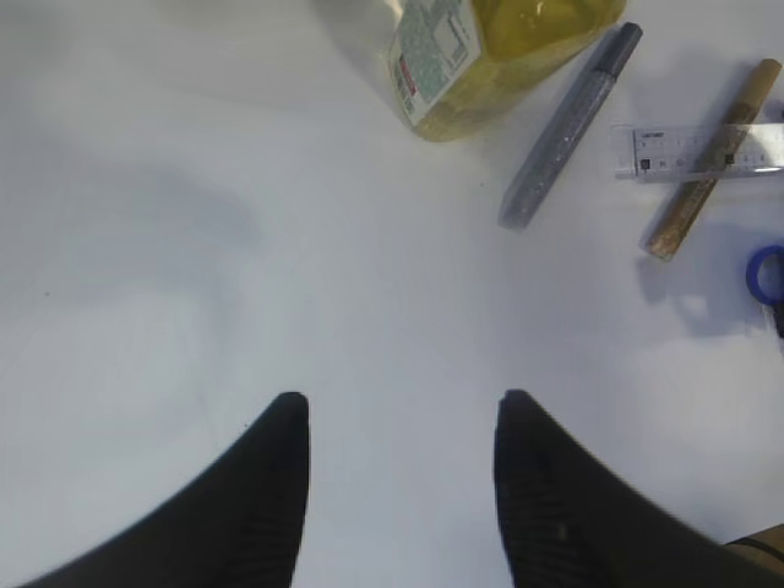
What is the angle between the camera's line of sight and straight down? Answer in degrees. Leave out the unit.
9
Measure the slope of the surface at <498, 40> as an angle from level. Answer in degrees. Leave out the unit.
43
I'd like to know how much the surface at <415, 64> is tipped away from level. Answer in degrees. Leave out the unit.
89
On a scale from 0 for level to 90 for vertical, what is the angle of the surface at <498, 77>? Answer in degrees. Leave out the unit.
87
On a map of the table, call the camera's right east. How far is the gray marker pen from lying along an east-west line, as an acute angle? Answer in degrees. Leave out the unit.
58
